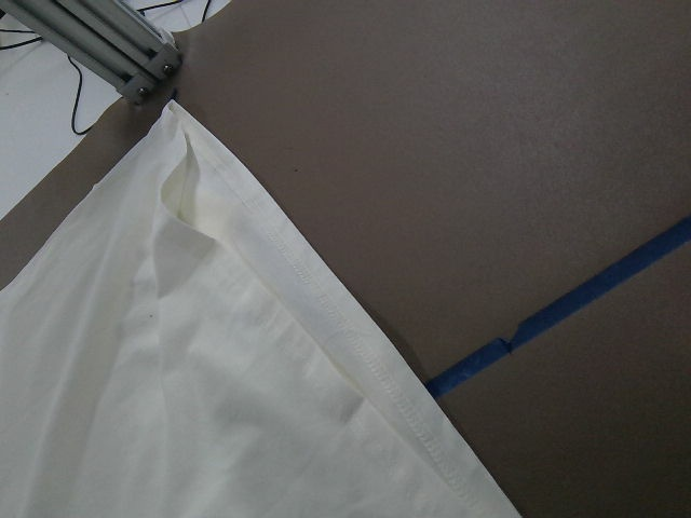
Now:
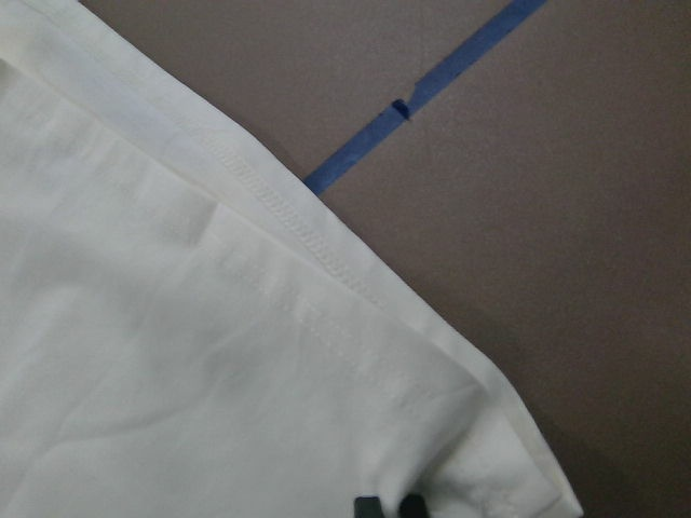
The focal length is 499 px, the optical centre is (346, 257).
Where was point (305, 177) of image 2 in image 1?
[428, 381]
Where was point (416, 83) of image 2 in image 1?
[519, 324]
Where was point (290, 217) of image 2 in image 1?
[416, 419]
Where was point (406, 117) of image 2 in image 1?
[509, 350]
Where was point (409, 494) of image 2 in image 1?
out of view
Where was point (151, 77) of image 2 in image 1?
[318, 272]
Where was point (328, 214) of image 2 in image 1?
[445, 423]
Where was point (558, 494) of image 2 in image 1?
out of view
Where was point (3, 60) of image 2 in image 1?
[211, 235]
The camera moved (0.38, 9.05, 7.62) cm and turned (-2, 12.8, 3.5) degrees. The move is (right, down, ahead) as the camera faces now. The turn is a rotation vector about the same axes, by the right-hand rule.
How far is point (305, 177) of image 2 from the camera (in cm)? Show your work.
Same point in image 1: (428, 381)
Lens distortion: small
Corrected for the turn = (428, 381) rotated by (2, -12.8, -3.5) degrees = (322, 359)
Parallax in y = 359 - 177 = 182 px
Pixels from centre = 359 - 257 = 102 px
Depth = (focal length * move down - pixels from centre * move ahead) / parallax = (499 * 9.05 - 102 * 7.62) / 182 = (4515.95 - 777.24) / 182 = 3738.71 / 182 = 20.5 cm
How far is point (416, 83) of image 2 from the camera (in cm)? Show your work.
Same point in image 1: (519, 324)
Lens distortion: small
Corrected for the turn = (519, 324) rotated by (2, -12.8, -3.5) degrees = (404, 297)
Parallax in y = 297 - 83 = 214 px
Pixels from centre = 297 - 257 = 40 px
Depth = (focal length * move down - pixels from centre * move ahead) / parallax = (499 * 9.05 - 40 * 7.62) / 214 = (4515.95 - 304.8) / 214 = 4211.15 / 214 = 19.7 cm
